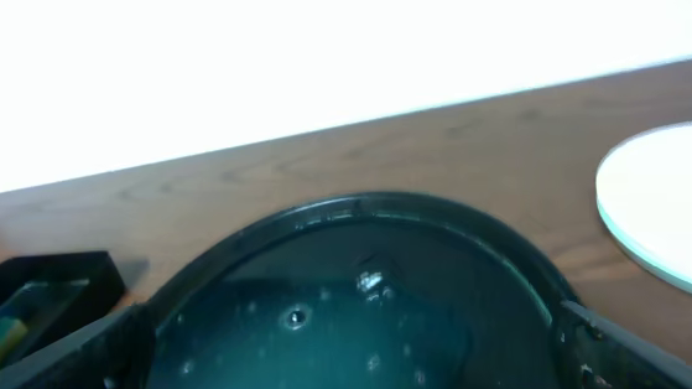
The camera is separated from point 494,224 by 330 millimetres.
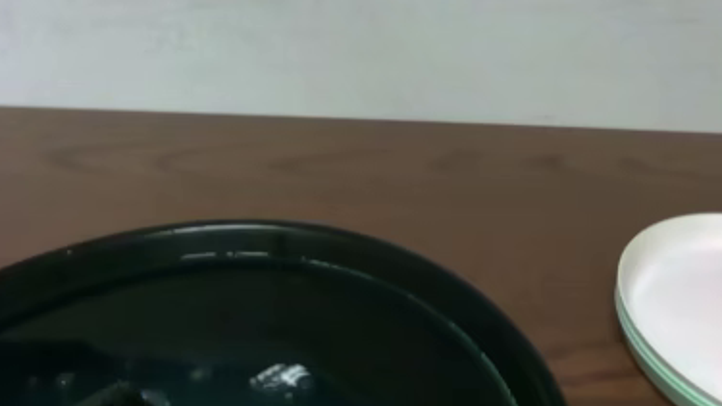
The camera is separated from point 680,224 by 385 millimetres.
